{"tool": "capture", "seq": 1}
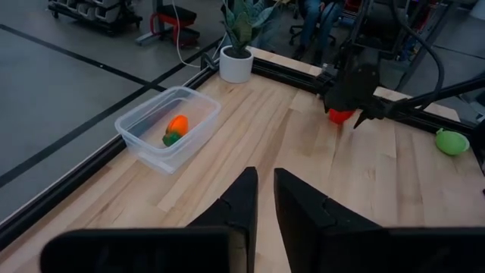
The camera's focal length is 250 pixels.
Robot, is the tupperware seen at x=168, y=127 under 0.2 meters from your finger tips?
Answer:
no
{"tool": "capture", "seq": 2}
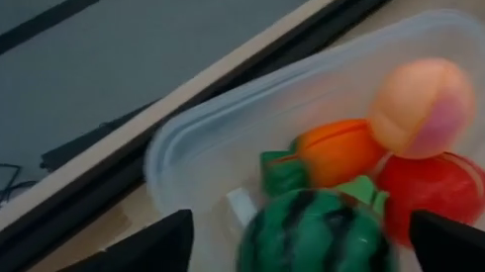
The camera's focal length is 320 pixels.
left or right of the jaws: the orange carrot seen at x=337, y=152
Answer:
right
